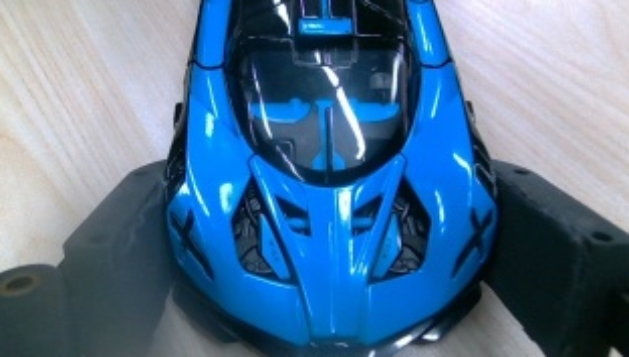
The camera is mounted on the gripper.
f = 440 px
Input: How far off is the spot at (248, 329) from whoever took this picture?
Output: 8.0 centimetres
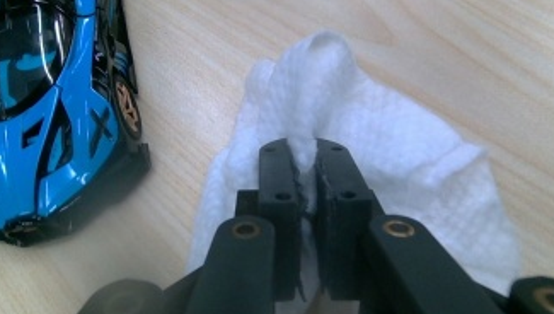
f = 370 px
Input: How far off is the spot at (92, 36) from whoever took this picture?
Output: 11.4 centimetres
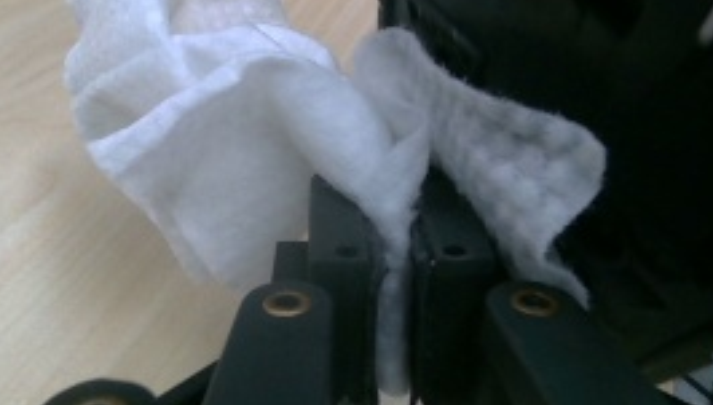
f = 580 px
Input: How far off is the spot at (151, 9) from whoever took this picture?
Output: 9.8 centimetres
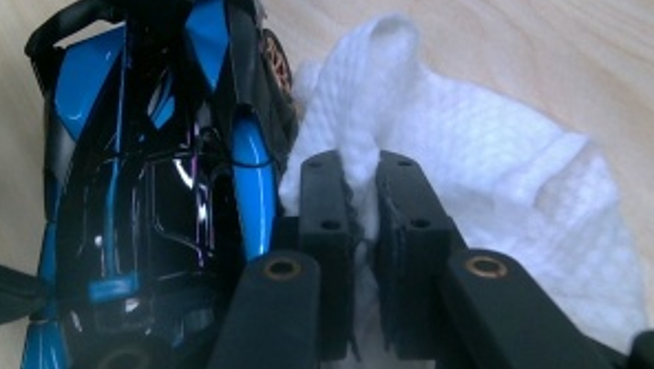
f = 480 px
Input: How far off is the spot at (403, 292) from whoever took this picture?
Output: 7.3 centimetres
